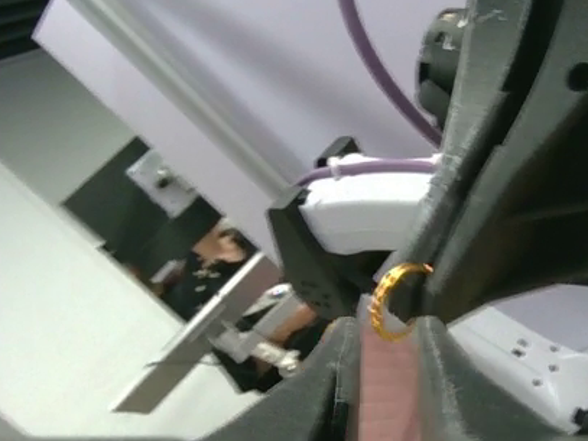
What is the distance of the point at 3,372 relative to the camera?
2624 millimetres

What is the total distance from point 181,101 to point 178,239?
1.568 ft

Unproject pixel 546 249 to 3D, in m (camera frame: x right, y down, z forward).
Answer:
(0.081, 0.009, 0.191)

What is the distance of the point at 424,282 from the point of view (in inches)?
6.15

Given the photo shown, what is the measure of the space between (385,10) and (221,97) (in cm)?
25.2

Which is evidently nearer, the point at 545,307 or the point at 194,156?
the point at 545,307

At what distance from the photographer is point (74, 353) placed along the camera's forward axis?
279.2cm

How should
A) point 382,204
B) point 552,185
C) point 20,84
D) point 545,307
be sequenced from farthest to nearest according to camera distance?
point 20,84 > point 545,307 > point 382,204 > point 552,185

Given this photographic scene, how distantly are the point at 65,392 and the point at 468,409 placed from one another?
2842 millimetres

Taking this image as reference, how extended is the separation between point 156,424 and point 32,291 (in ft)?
2.699

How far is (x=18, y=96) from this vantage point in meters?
3.625

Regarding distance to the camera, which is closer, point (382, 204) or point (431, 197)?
point (431, 197)

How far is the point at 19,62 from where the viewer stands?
148.01 inches

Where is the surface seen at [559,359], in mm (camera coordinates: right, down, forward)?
(207, 108, 459)

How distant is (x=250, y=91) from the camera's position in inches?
32.14

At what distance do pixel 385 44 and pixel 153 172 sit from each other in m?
0.656

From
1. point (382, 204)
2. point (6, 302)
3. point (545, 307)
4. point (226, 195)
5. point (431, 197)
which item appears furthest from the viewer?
point (6, 302)

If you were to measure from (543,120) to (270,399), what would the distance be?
116mm

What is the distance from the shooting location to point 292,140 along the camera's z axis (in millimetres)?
824

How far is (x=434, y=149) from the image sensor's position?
0.741 metres

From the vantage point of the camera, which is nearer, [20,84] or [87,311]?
[87,311]

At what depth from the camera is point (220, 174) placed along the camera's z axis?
1007 mm

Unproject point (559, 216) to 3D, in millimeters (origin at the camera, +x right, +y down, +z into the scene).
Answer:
(85, -2, 192)
